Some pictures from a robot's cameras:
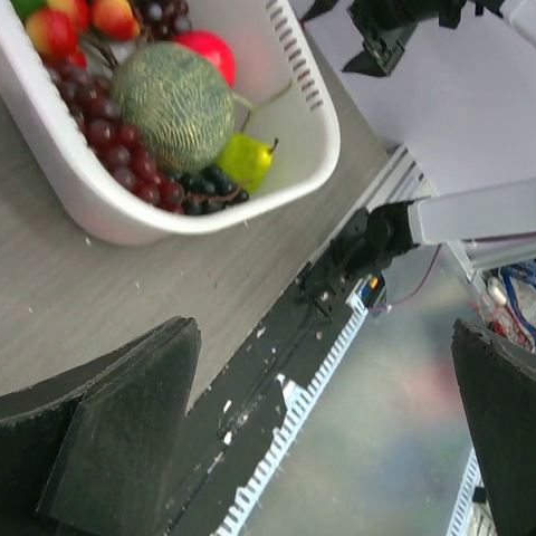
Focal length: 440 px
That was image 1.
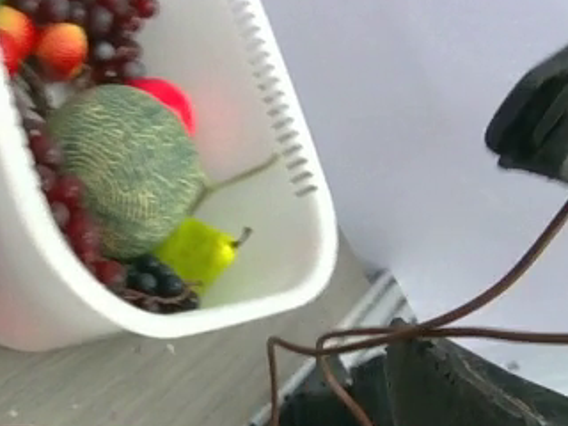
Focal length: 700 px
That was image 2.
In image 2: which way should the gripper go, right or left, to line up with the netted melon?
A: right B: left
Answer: B
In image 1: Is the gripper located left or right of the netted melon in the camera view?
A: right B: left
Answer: A
